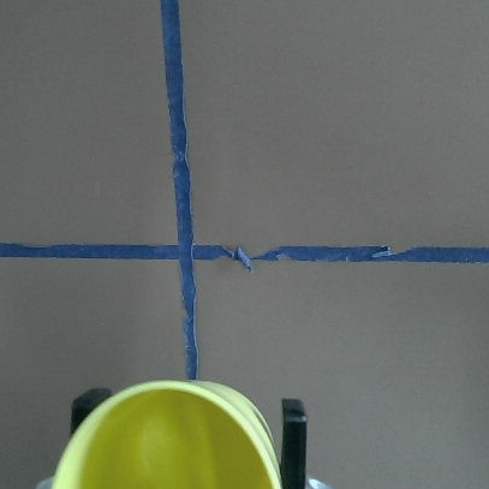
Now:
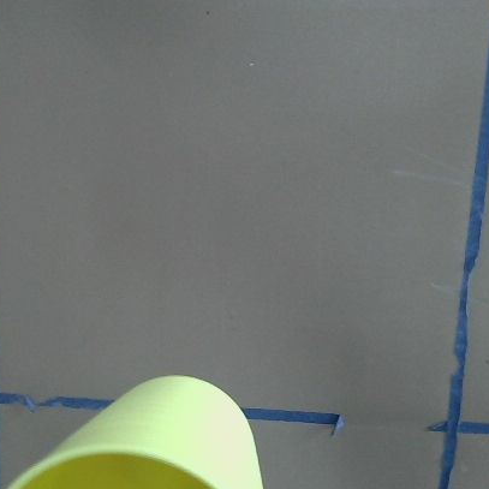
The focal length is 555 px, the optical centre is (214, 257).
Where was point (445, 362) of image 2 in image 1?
out of view
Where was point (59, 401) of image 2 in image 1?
[283, 253]
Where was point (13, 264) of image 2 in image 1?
[217, 50]
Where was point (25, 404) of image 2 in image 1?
[234, 259]
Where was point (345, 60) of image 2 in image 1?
out of view
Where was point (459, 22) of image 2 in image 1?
out of view
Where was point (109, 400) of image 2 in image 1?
[358, 247]
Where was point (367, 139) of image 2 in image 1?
out of view
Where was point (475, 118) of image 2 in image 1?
out of view
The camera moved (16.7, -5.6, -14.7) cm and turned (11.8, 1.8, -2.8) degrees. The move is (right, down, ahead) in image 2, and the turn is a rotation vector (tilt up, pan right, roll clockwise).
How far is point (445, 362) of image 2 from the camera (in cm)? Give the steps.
Match in image 1: out of view, so can't triangulate
Depth by eye ≈ 45.0 cm
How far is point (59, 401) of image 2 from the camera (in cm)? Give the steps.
Match in image 1: (283, 253)
Lens distortion: small
With the camera's turn undone = (283, 253) rotated by (-11.8, -1.8, 2.8) degrees = (264, 372)
Disparity in x = 264 - 59 = 205 px
Pixels from centre = 264 - 214 = 50 px
Depth = (focal length * move right - pixels from centre * move ahead) / disparity = (555 * 16.7 - 50 * (-14.7)) / 205 = (9268.5 - (-735)) / 205 = 10003.5 / 205 = 48.8 cm
